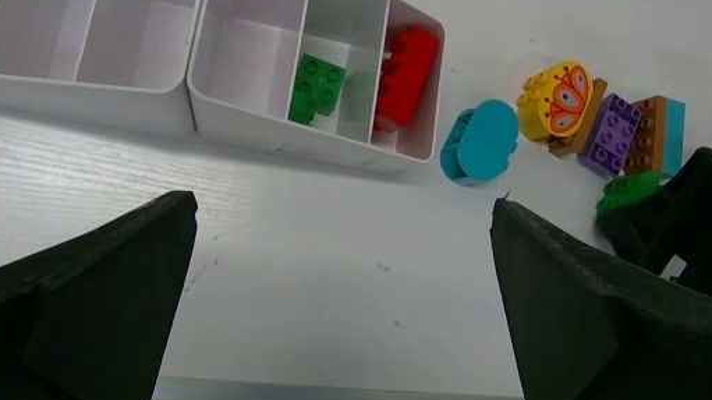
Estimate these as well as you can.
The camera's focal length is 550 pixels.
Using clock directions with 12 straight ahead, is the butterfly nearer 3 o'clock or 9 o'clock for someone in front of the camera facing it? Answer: 9 o'clock
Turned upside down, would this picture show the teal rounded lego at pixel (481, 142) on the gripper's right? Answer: no
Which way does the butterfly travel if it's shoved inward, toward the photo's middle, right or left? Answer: left
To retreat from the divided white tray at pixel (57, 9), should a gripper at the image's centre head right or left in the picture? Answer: right
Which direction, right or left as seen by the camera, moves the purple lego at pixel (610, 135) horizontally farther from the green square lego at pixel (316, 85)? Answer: right
